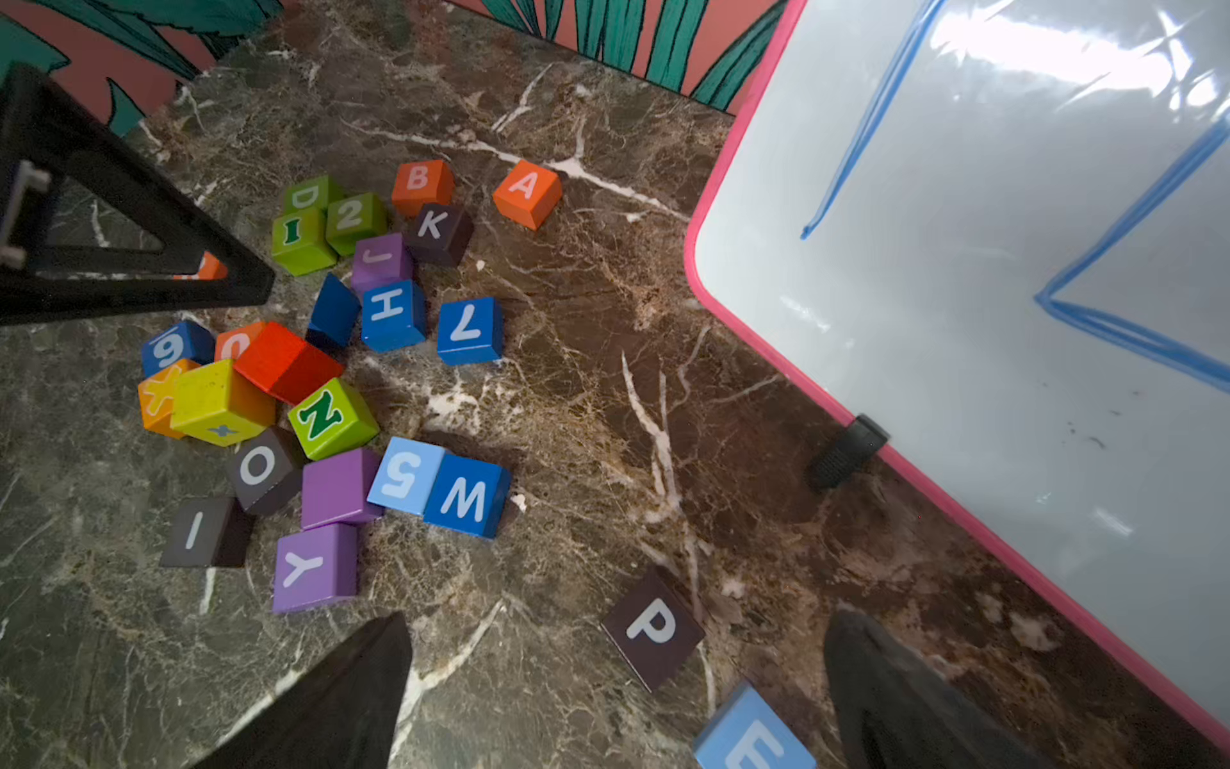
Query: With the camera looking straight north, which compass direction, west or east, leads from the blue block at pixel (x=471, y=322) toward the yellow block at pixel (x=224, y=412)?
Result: West
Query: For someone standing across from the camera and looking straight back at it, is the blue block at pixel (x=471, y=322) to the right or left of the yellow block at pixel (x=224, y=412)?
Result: Left
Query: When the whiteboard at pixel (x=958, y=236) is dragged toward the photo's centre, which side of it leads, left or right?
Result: Left
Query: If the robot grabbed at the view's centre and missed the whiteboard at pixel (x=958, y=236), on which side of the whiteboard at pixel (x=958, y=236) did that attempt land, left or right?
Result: Left
